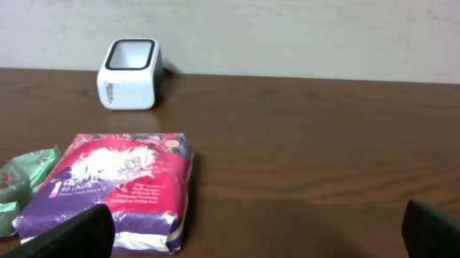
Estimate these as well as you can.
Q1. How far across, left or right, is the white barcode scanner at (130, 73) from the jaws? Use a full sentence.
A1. The sideways correction needed to align the end effector with the white barcode scanner at (130, 73) is 196 mm to the left.

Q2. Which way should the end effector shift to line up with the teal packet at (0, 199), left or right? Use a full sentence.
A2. The side of the gripper that the teal packet at (0, 199) is on is the left.

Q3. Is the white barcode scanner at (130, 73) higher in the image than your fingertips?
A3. Yes.

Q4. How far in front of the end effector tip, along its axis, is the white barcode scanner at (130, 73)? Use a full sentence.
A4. Depth-wise, along the approach, the white barcode scanner at (130, 73) lies in front of the fingers by 371 mm.

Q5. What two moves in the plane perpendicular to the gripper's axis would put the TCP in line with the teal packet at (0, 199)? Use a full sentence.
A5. The gripper should go 223 mm to the left and 93 mm down.

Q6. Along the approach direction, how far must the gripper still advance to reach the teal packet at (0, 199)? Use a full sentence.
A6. Along the tool axis, the teal packet at (0, 199) sits beyond the tool tip by 127 mm.

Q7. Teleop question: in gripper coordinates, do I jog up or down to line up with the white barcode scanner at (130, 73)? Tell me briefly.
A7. You'd move down.

